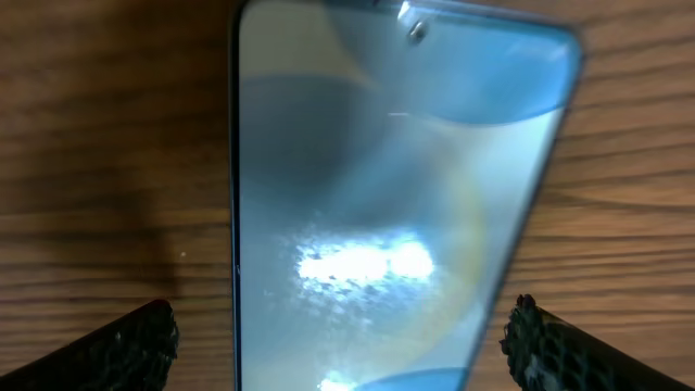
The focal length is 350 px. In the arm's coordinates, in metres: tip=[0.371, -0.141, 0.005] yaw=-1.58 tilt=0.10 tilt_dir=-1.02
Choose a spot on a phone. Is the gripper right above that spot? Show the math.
Phone: at (402, 97)
Spot straight below the gripper: (342, 295)
Error right in the picture ≈ 0.013 m
Error up in the picture ≈ 0.057 m
Picture right, in the arm's axes = (cos(yaw), sin(yaw)) = (cos(-1.58), sin(-1.58)) = (-0.009, -1.000)
Picture up, in the arm's axes = (-sin(yaw), cos(yaw)) = (1.000, -0.009)
Move = error right × picture right + error up × picture up = 0.013 × (-0.009, -1.000) + 0.057 × (1.000, -0.009) = (0.057, -0.014) m
Target = tip + move = (0.371, -0.141) + (0.057, -0.014) = (0.428, -0.155) m
Distance to move = √(0.057² + (-0.014)²) = 0.059 m
Lined up (within 0.02 m)? 0.059 ≥ 0.02, so no
